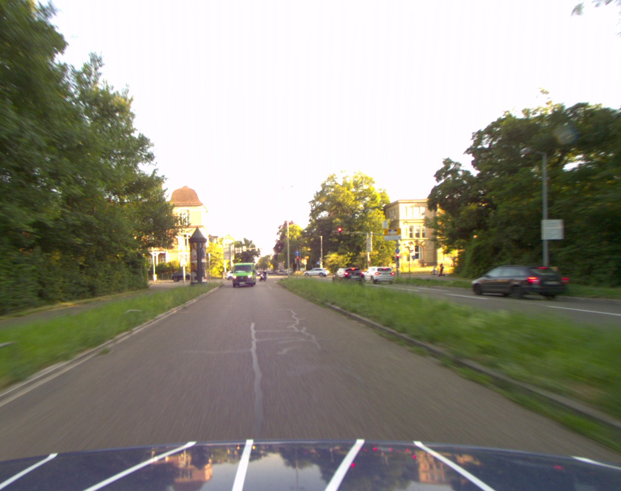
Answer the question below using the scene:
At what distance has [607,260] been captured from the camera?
2070 cm

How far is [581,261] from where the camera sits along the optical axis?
855 inches

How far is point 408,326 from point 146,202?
2354cm

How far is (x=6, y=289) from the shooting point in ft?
29.5

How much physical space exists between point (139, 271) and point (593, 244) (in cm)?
2808

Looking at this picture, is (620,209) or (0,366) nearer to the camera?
(0,366)

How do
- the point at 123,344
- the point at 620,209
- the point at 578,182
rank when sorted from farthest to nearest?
the point at 578,182 > the point at 620,209 > the point at 123,344

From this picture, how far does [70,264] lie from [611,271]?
27338 mm

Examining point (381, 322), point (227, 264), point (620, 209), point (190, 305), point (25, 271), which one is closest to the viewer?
point (381, 322)

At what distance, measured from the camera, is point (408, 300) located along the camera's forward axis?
37.5 ft

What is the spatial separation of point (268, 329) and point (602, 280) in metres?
19.9

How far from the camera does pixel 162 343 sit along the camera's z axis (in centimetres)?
694

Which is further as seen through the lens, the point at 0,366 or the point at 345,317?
the point at 345,317

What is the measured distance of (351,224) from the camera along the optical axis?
262ft

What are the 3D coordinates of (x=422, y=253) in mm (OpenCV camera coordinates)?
(24293, 2165, 80564)

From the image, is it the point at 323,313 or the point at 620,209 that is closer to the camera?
the point at 323,313

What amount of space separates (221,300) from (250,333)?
9969 mm

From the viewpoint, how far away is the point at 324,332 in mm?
8523

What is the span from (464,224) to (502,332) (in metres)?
22.4

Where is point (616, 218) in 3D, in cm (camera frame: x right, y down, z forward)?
(1467, -116, 1950)

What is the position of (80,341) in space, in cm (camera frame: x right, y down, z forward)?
(-457, 187, 562)

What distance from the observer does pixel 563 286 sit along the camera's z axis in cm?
1527

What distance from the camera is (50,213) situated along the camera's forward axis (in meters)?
9.78
